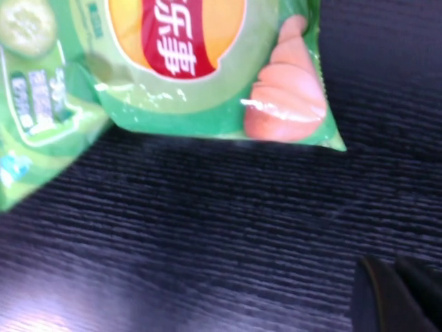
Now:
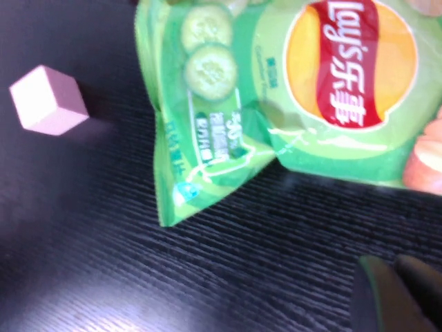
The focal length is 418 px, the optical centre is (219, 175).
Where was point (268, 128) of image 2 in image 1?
[94, 85]
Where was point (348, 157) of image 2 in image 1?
[186, 110]
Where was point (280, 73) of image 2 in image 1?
[103, 20]
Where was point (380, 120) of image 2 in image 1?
[213, 68]
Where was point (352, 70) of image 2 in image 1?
[177, 13]
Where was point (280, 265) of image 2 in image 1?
[145, 235]
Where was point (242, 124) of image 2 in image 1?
[65, 82]
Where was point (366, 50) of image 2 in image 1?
out of view
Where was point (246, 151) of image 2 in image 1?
[71, 113]
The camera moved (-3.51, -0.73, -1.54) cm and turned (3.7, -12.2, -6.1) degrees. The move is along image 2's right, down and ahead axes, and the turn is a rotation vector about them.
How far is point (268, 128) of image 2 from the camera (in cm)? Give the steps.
Same point in image 1: (94, 85)
Lens distortion: small
Without the rotation = (94, 85) rotated by (-3.7, 12.2, 6.1) degrees = (195, 108)
Shift in x = 195 - 268 = -73 px
Pixels from centre = 195 - 219 = -24 px
Depth = (focal length * move right - pixels from centre * move ahead) / shift = (418 * (-3.51) - (-24) * (-1.54)) / (-73) = (-1467.18 - 36.96) / (-73) = -1504.14 / (-73) = 20.6 cm
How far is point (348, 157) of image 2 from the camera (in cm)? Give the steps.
Same point in image 1: (186, 110)
Lens distortion: small
Without the rotation = (186, 110) rotated by (-3.7, 12.2, 6.1) degrees = (281, 139)
Shift in x = 281 - 348 = -67 px
Pixels from centre = 281 - 219 = 62 px
Depth = (focal length * move right - pixels from centre * move ahead) / shift = (418 * (-3.51) - 62 * (-1.54)) / (-67) = (-1467.18 - (-95.48)) / (-67) = -1371.7 / (-67) = 20.5 cm
